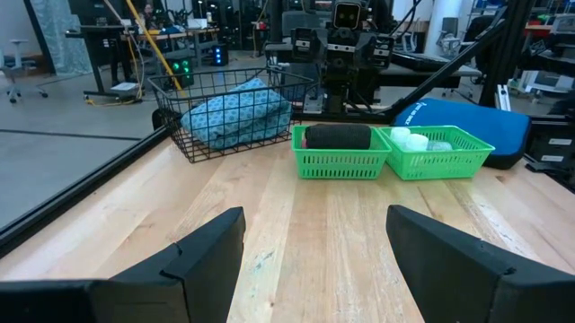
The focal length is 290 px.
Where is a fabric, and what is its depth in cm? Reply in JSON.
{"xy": [243, 117], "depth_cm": 57.9}
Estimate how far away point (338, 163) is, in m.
0.46
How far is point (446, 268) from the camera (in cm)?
7.2
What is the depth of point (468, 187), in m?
0.46
